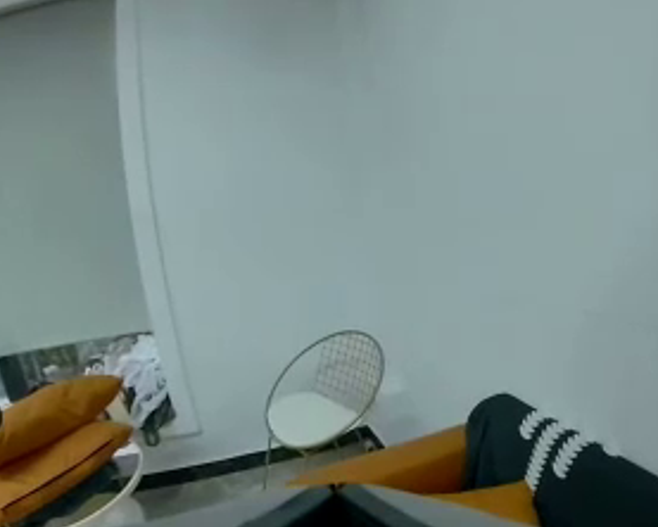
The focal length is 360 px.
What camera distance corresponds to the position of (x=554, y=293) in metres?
0.792

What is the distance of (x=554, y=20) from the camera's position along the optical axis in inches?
26.67

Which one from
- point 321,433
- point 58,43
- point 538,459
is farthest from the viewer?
point 58,43

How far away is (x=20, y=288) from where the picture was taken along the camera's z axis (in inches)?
57.00

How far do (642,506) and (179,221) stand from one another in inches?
69.89

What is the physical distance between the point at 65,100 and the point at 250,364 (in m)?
1.538

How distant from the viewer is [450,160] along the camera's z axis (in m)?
1.102

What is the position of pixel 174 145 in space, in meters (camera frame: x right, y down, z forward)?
(-0.666, -0.522, 1.498)

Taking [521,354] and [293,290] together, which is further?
[293,290]

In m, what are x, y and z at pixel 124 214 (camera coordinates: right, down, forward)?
(-0.932, -0.241, 1.545)

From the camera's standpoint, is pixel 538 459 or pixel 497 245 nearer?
pixel 538 459

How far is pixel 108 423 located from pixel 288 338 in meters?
0.852

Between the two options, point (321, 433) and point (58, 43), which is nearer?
point (321, 433)

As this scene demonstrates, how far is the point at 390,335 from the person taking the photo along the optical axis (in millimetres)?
1534

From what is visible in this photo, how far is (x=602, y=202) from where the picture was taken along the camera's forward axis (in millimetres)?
653

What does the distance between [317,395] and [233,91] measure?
4.575 ft

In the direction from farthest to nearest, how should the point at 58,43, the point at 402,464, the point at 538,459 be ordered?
the point at 58,43, the point at 402,464, the point at 538,459

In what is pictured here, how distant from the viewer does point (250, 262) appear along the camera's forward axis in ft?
5.217

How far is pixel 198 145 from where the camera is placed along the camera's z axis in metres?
1.517

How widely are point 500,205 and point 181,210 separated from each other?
1.250 meters

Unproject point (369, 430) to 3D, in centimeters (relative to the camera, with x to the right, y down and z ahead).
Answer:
(21.6, 89.3, 178.5)

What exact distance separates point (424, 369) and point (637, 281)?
872 millimetres

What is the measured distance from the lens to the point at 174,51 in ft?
4.812
